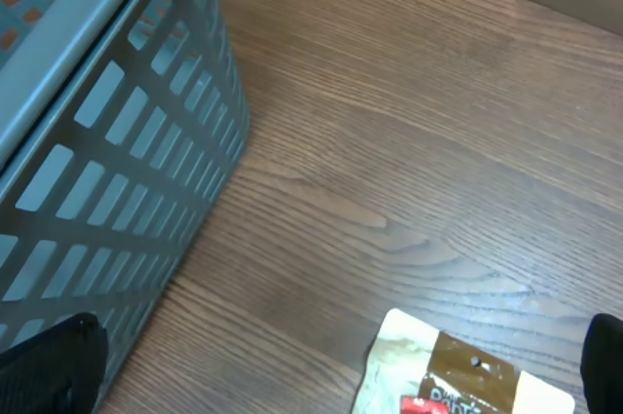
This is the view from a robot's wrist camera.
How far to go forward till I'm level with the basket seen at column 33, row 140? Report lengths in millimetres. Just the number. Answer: 62
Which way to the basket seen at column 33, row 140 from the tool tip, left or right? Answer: left
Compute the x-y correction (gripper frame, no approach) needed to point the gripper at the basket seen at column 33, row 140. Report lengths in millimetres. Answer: left 97, up 22
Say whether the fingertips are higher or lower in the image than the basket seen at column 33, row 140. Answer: lower
